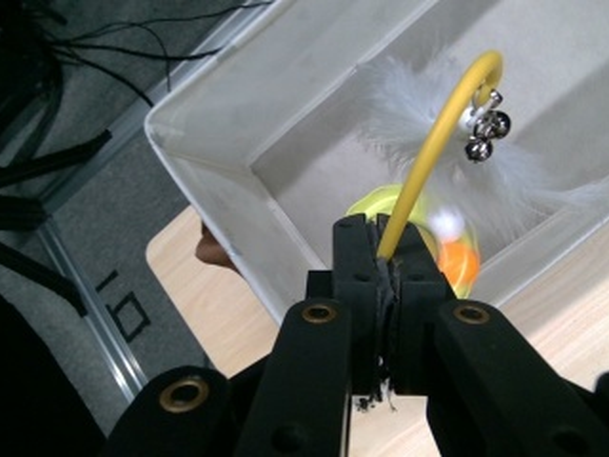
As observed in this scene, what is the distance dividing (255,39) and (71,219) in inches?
50.30

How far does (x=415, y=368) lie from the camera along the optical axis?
85mm

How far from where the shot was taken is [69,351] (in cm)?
136.7

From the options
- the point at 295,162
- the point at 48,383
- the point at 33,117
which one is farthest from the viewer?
the point at 33,117

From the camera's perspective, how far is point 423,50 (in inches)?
17.84

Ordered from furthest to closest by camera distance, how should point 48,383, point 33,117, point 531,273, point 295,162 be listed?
1. point 33,117
2. point 48,383
3. point 295,162
4. point 531,273

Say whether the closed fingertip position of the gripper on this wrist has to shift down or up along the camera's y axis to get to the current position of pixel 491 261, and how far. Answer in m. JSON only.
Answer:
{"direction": "down", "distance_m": 0.027}

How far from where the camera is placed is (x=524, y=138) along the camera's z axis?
41.9 cm

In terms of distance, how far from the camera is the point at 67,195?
1.401m

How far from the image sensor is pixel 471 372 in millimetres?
58

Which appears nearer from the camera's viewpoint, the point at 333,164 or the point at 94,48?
the point at 333,164

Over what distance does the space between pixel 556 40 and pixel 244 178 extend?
370 mm

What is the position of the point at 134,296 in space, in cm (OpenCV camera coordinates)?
(-52.0, 20.8, 130.7)

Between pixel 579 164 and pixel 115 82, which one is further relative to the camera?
pixel 115 82

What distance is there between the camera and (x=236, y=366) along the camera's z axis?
1.697ft

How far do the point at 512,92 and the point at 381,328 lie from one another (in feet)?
1.401

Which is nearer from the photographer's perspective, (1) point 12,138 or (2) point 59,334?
(2) point 59,334

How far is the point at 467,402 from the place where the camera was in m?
0.059

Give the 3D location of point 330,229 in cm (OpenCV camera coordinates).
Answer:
(3.1, 0.1, 48.3)

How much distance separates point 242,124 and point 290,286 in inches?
7.14

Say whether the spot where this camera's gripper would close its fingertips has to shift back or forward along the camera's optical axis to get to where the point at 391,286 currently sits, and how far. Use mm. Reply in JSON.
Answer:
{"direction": "back", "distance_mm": 20}

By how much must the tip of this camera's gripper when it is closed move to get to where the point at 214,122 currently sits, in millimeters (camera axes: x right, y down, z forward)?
(-103, -108, 285)

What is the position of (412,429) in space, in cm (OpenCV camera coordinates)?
(12.0, 22.4, 45.1)

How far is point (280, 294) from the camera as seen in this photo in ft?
1.079

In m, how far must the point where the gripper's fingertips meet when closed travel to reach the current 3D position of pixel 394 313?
0.026

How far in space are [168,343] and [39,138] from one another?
0.827 m

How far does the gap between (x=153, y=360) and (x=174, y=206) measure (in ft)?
1.542
